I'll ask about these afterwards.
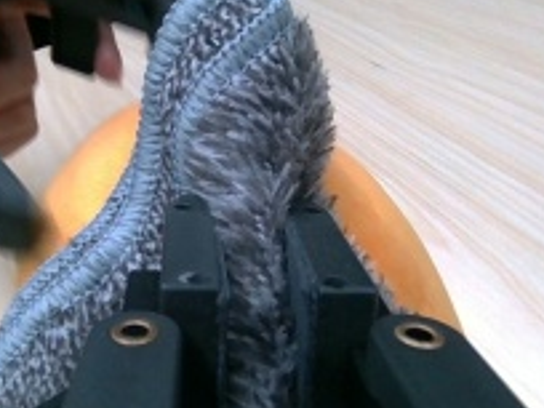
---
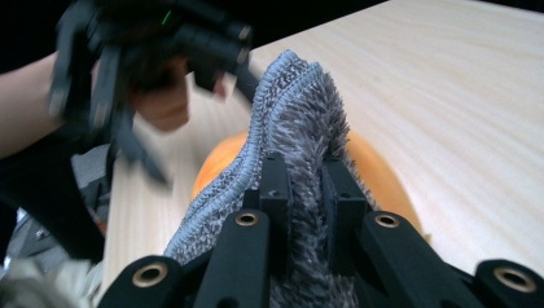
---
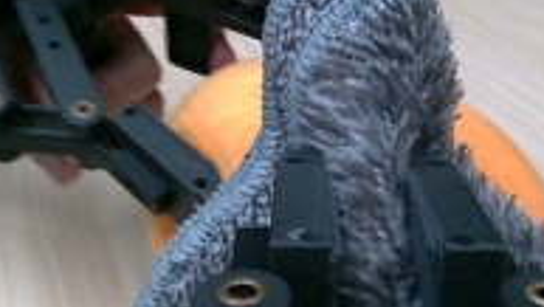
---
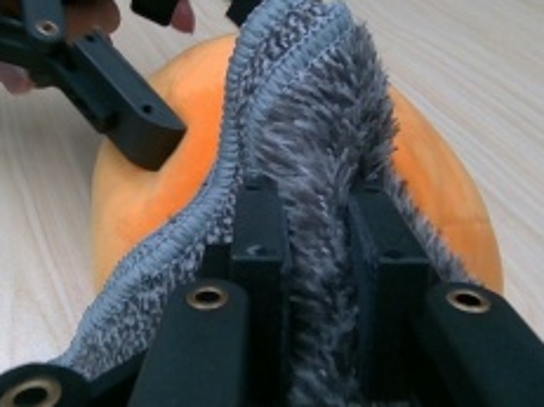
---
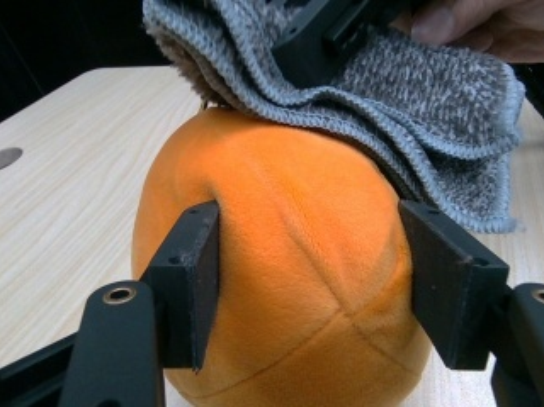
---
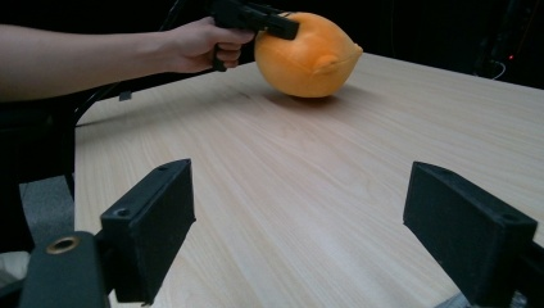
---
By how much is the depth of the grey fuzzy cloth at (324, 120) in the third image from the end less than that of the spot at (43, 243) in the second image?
107.3 centimetres.
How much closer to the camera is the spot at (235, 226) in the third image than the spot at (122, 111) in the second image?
5.5 centimetres.
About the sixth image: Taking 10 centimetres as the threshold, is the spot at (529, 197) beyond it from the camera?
Yes.
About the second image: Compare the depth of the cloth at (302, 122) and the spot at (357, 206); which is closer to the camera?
The spot at (357, 206).
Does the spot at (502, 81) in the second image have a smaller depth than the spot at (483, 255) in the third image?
No.
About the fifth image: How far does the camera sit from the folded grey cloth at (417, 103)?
About 13.2 centimetres.
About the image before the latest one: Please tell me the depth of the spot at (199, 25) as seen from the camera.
About 9.9 centimetres.
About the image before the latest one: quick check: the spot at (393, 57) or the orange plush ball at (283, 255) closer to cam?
The orange plush ball at (283, 255).
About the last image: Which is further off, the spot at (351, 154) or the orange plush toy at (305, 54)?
The orange plush toy at (305, 54).
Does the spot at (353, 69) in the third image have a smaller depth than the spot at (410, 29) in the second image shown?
Yes.
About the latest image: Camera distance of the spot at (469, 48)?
About 133.8 centimetres.
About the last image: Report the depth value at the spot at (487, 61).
About 149.6 centimetres.
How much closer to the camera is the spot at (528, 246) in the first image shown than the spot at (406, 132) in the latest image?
6.5 centimetres.
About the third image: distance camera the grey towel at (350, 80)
About 8.8 centimetres.
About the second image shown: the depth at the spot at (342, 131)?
About 10.7 centimetres.
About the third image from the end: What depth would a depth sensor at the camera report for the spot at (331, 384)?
About 8.1 centimetres.
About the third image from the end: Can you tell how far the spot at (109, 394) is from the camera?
About 6.8 centimetres.
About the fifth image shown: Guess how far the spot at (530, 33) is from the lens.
About 18.3 centimetres.
